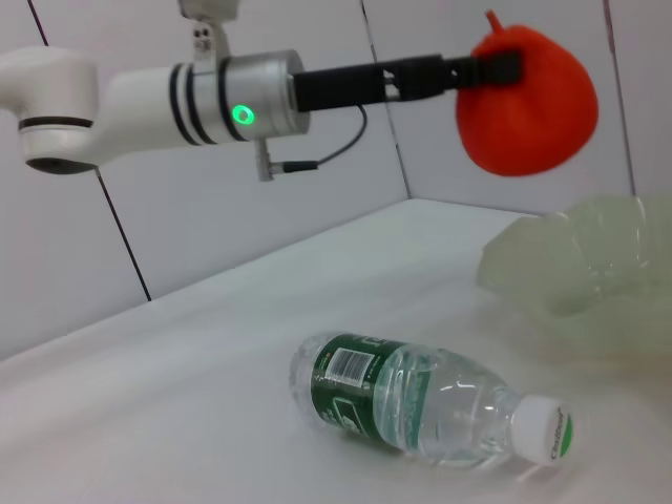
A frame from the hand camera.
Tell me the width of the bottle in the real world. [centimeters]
around 6.1 centimetres
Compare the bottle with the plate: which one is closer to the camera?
the bottle
